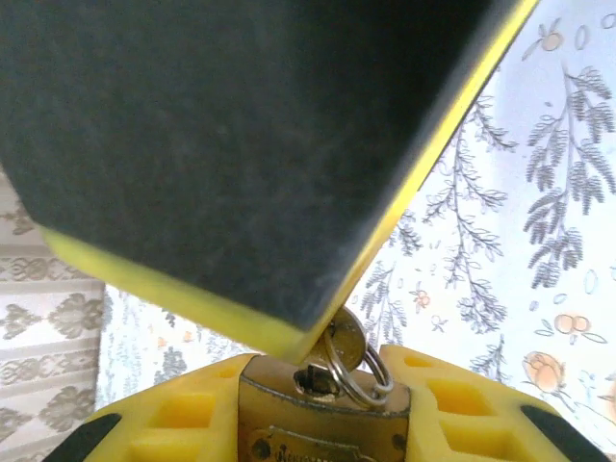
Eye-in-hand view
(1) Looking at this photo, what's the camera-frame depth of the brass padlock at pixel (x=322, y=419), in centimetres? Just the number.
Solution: 5.9
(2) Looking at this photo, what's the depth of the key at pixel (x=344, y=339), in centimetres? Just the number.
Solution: 7.0
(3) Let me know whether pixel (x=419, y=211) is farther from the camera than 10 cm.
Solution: yes
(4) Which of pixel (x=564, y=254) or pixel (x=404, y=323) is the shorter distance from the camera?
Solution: pixel (x=564, y=254)
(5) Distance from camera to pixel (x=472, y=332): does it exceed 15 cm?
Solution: yes
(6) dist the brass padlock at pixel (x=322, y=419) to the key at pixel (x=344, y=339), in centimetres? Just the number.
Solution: 1.5
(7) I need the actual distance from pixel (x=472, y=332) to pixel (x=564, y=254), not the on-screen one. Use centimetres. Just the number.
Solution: 6.2
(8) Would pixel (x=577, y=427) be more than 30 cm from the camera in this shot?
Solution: no
